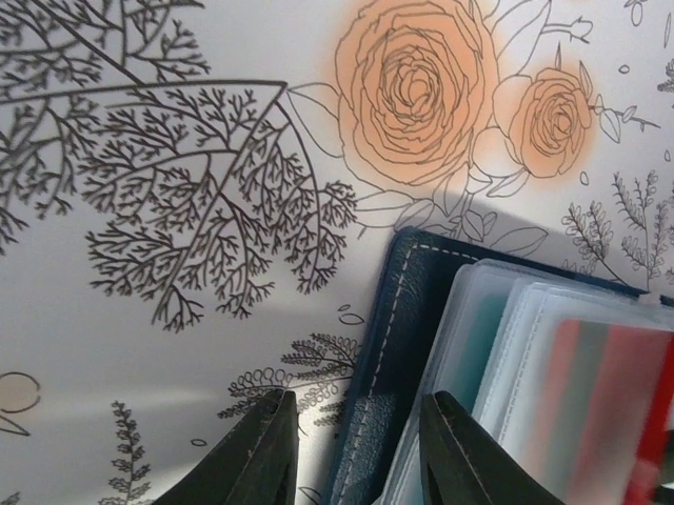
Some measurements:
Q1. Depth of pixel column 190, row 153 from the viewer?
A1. 77 mm

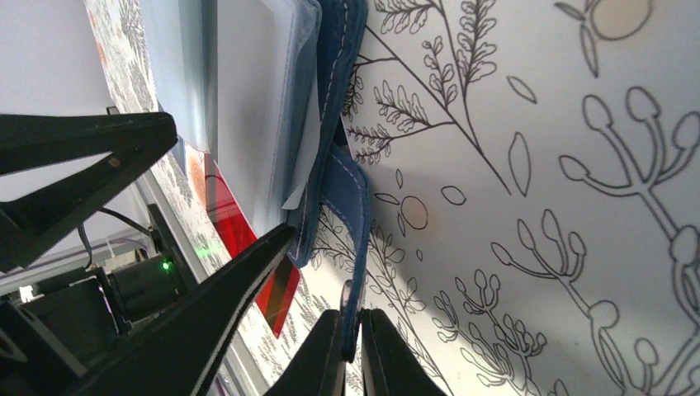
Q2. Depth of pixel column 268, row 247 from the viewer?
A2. 114 mm

